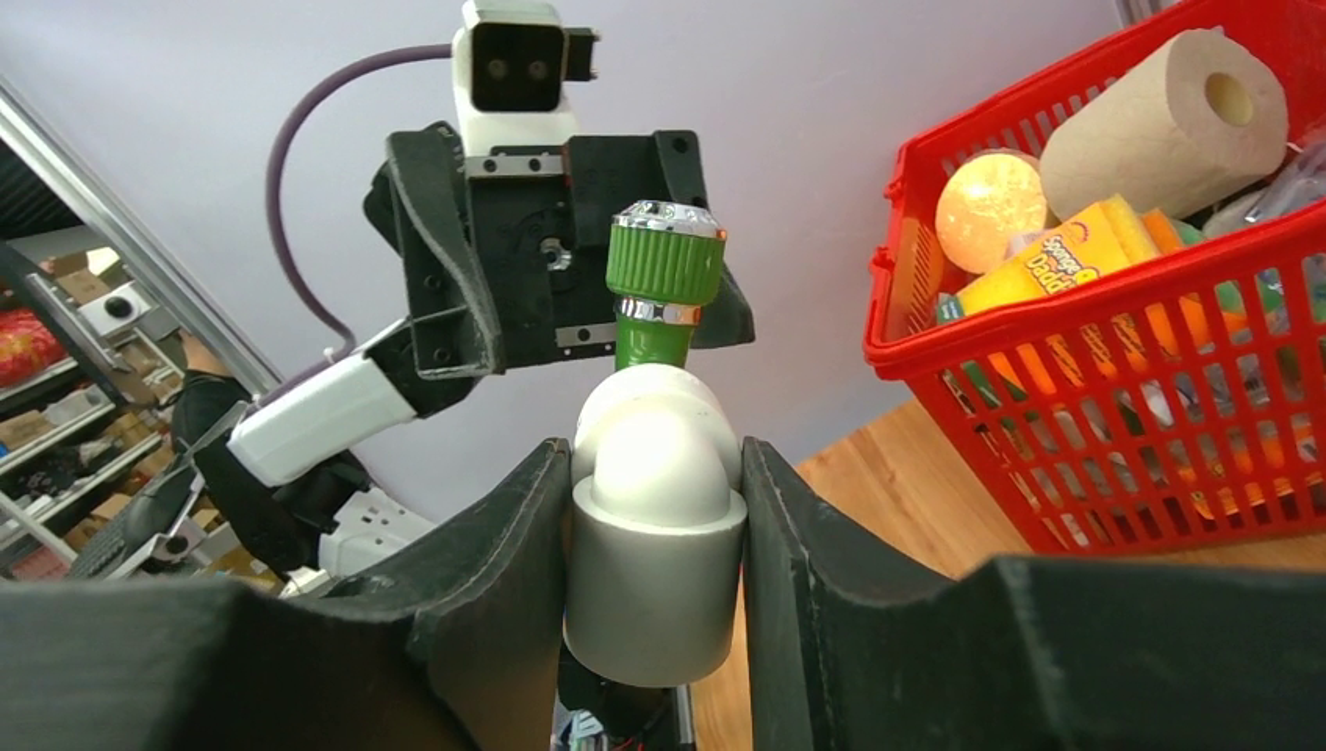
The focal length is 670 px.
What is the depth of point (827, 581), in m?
0.070
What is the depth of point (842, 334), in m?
0.812
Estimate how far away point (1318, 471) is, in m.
0.383
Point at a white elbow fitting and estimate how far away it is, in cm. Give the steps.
Location: (655, 452)
Edges: (650, 686), (664, 364)
Apparent span = √((664 − 650)² + (686 − 364)²) = 322 px
Actual span ≈ 6.3 cm
Depth = focal length × actual span / apparent span = 670 × 6.3 / 322 = 13.1 cm
